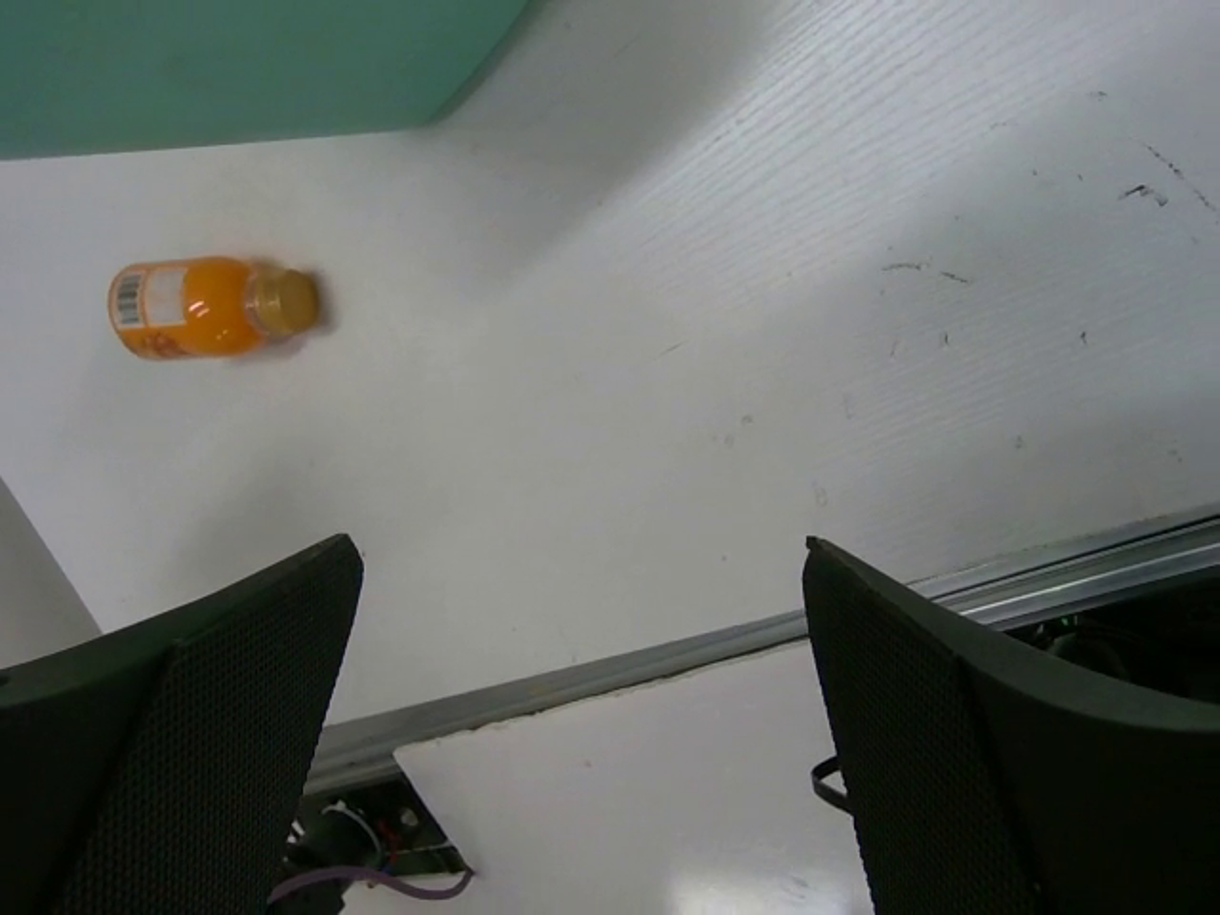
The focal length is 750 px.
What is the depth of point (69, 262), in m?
0.584
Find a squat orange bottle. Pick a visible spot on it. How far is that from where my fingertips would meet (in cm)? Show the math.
Where the fingertips would meet: pixel (578, 552), depth ≈ 14.9 cm
Squat orange bottle: pixel (204, 305), depth ≈ 44.7 cm
Forward = object depth - fingertip depth = 44.7 - 14.9 = 29.8 cm
Right of the fingertips ≈ -23.9 cm
Down from the fingertips ≈ -11.5 cm
Distance = sqrt(forward^2 + right^2 + down^2) = sqrt(29.8^2 + (-23.9)^2 + (-11.5)^2) = 39.9 cm
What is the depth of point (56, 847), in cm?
7.0
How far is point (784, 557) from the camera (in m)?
0.397
